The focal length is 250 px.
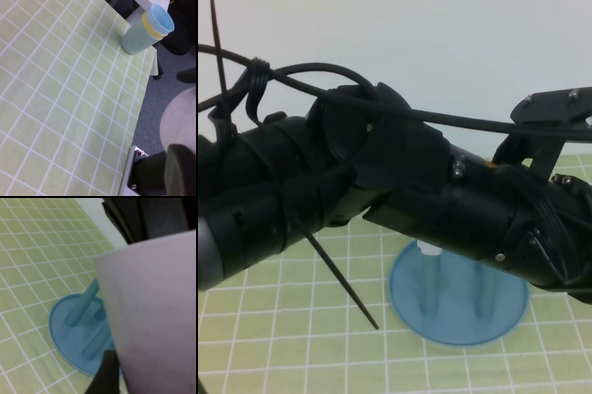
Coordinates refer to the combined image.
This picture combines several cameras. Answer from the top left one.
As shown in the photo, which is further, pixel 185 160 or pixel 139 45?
pixel 139 45

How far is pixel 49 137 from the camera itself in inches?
18.83

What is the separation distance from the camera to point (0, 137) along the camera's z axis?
1.386ft

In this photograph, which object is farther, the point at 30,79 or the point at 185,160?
the point at 30,79

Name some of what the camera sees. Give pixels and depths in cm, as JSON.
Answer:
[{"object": "stacked cups", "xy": [148, 28], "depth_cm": 63.1}]

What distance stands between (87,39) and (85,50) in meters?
0.045

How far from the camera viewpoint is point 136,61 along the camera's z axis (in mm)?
784

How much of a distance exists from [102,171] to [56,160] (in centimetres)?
10.8

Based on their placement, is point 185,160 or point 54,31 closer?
point 185,160

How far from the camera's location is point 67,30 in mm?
650

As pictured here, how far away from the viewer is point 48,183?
43.9 cm

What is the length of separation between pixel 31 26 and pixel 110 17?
12.19 inches

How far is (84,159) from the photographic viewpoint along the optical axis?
0.507m

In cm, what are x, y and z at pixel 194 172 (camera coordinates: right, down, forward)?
(3.3, 2.6, 8.6)

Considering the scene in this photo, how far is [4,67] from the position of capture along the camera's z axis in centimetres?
48.6

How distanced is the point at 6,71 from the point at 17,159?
0.174 meters

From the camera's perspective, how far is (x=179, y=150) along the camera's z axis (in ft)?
0.345

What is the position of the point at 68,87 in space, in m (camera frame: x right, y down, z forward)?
(-0.067, -0.024, 0.565)
